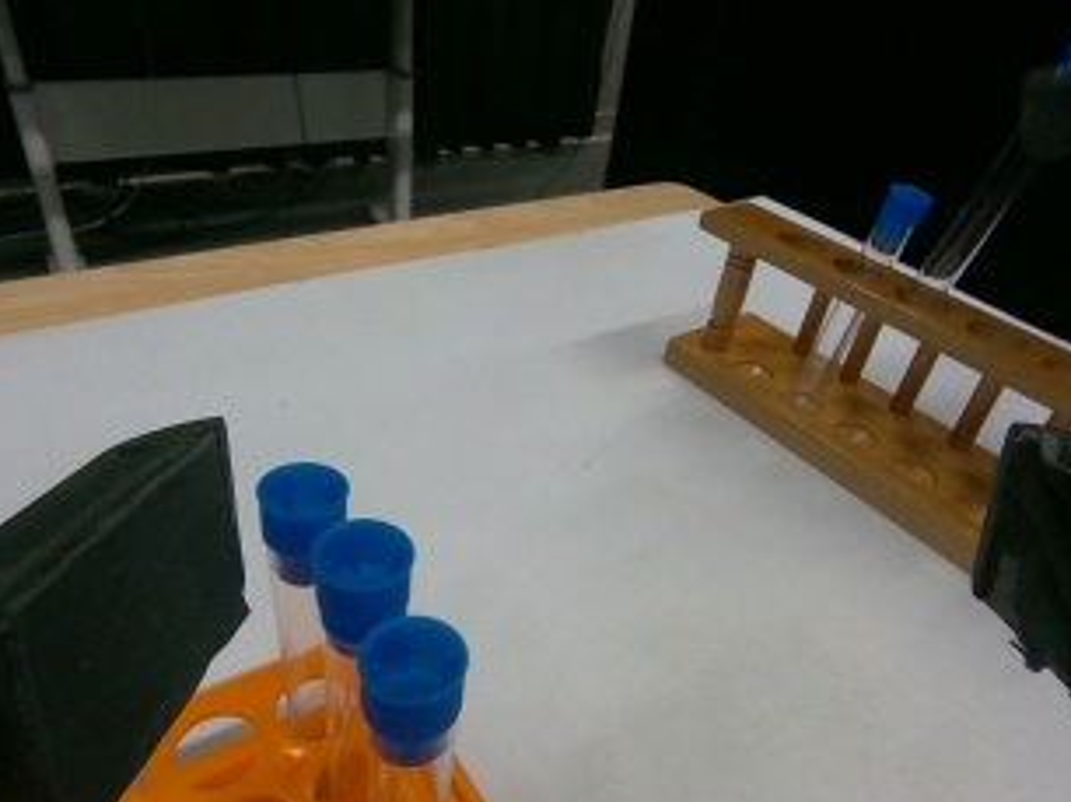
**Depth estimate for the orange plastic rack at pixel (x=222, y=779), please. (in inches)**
6.3

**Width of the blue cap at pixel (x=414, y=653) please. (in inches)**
0.5

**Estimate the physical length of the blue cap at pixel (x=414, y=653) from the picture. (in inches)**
0.9

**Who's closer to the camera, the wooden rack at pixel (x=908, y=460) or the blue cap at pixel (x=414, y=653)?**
blue cap

